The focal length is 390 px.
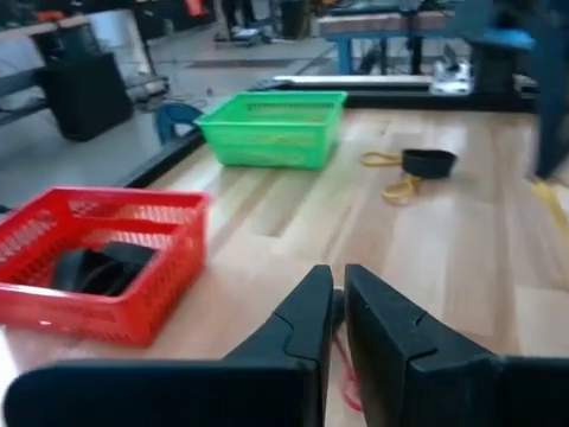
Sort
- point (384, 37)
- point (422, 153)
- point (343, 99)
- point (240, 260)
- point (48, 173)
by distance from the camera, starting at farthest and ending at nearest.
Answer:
point (48, 173) → point (384, 37) → point (343, 99) → point (422, 153) → point (240, 260)

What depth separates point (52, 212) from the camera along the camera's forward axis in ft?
1.069

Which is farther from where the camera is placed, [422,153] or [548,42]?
[422,153]

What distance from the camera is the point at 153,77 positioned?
4058mm

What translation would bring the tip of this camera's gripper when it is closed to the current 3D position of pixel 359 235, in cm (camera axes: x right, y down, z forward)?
(4.7, -0.2, 20.9)

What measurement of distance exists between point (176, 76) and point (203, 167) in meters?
4.467

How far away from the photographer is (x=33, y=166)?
9.620 ft

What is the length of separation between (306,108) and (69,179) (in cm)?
264.9

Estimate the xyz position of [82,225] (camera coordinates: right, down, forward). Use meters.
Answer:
(-0.172, 0.011, 0.337)

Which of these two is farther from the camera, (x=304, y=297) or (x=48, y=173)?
(x=48, y=173)

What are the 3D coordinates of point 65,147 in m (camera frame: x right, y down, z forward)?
(-1.771, -0.534, 3.204)

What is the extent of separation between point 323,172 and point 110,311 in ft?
0.870

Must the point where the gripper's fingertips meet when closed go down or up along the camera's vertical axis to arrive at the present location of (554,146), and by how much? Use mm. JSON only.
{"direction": "up", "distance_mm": 62}

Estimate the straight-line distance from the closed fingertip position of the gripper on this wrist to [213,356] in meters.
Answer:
0.154

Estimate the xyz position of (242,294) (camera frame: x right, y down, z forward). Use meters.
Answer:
(-0.030, 0.058, 0.277)

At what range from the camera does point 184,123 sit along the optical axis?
0.549 metres

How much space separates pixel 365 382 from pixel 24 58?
13.048 ft

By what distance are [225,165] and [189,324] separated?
0.243 metres

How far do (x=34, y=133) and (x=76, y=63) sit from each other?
0.925m

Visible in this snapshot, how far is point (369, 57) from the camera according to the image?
7.507ft

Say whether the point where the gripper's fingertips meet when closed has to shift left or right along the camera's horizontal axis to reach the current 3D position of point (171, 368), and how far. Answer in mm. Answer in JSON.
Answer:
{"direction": "left", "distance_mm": 27}

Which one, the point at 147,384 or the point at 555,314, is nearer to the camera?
the point at 147,384

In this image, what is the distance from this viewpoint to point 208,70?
4.566 meters

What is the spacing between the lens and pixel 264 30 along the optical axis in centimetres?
565.3

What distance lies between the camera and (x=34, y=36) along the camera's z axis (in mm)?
3163

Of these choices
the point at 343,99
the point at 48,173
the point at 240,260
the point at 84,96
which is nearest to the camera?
the point at 240,260

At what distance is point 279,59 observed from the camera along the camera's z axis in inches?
180.51
